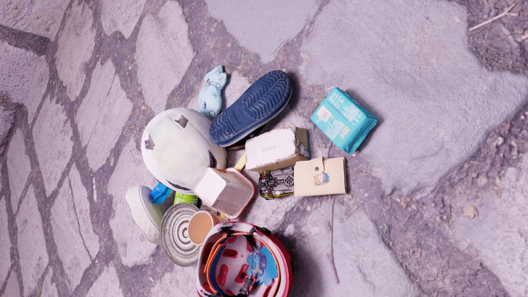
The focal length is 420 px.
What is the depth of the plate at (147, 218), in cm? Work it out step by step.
Opposite edges: (125, 193), (160, 242)
Actual size ~ 18.2 cm
Size in pixels = sqrt((160 - 125)**2 + (242 - 193)**2) = 60 px
Depth = focal length * actual size / size in pixels = 420 * 18.2 / 60 = 127.4 cm
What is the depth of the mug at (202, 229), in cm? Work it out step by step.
Opposite edges: (191, 241), (219, 216)
Actual size ~ 9.6 cm
Size in pixels = sqrt((219 - 191)**2 + (241 - 216)**2) = 38 px
Depth = focal length * actual size / size in pixels = 420 * 9.6 / 38 = 106.1 cm
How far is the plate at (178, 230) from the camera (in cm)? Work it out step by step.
Opposite edges: (180, 202), (181, 266)
Actual size ~ 17.8 cm
Size in pixels = sqrt((181 - 180)**2 + (266 - 202)**2) = 64 px
Depth = focal length * actual size / size in pixels = 420 * 17.8 / 64 = 116.8 cm
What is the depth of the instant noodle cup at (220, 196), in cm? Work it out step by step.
Opposite edges: (203, 174), (247, 204)
Actual size ~ 13.8 cm
Size in pixels = sqrt((247 - 203)**2 + (204 - 174)**2) = 53 px
Depth = focal length * actual size / size in pixels = 420 * 13.8 / 53 = 109.4 cm
